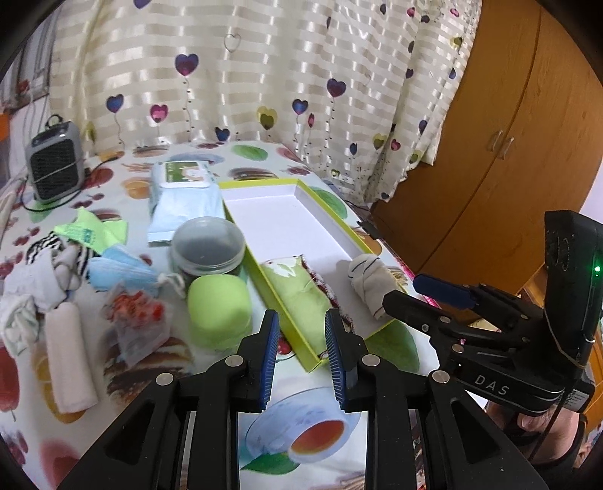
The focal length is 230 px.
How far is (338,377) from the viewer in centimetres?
7.8

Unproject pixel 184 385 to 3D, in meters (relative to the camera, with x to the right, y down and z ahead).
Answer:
(-0.042, 0.046, 0.067)

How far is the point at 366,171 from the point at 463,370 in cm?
95.1

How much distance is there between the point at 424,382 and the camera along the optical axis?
6.7 centimetres

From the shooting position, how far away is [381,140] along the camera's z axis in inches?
32.07

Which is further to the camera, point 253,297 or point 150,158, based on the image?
point 150,158

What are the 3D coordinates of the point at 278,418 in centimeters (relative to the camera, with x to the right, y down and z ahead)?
(-1.9, 13.6, 16.0)

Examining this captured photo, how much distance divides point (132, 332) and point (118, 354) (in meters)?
0.028

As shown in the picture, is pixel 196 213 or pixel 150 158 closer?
pixel 196 213

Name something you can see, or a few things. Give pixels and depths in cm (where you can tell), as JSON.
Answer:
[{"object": "rolled white cloth", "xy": [70, 358]}, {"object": "blue face mask", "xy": [121, 268], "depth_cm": 17.7}, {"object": "rolled grey sock", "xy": [371, 278], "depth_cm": 25.2}, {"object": "shallow lime-edged box", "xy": [286, 222], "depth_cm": 34.8}, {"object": "fruit-print tablecloth", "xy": [124, 377], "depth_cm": 13.7}, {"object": "small grey fan heater", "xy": [54, 169]}]

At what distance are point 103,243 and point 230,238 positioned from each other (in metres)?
0.165

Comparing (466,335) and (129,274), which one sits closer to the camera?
(466,335)

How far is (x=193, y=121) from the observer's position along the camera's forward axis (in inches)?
19.63

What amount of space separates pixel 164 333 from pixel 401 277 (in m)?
0.327

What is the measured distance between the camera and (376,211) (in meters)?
1.112

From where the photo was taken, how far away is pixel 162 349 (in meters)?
0.171

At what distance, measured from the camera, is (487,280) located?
713mm

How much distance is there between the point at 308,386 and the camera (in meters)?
0.189
